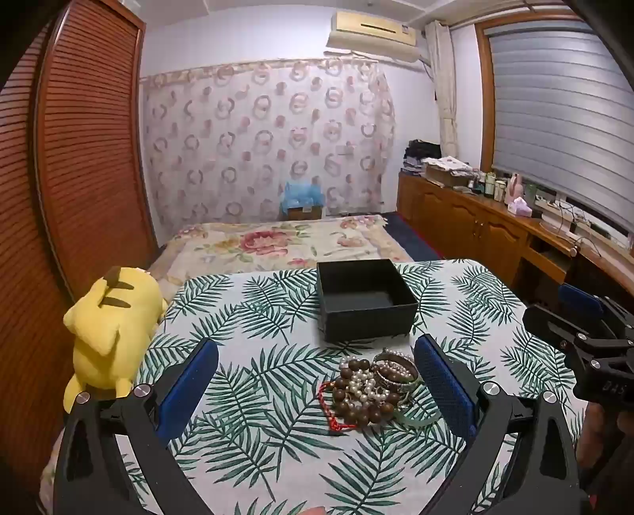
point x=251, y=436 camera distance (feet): 0.7
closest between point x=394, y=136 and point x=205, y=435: point x=205, y=435
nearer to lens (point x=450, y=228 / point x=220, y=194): point x=450, y=228
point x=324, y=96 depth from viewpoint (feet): 5.8
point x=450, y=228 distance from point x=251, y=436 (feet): 6.1
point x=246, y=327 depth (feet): 1.2
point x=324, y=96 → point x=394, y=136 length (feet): 2.6
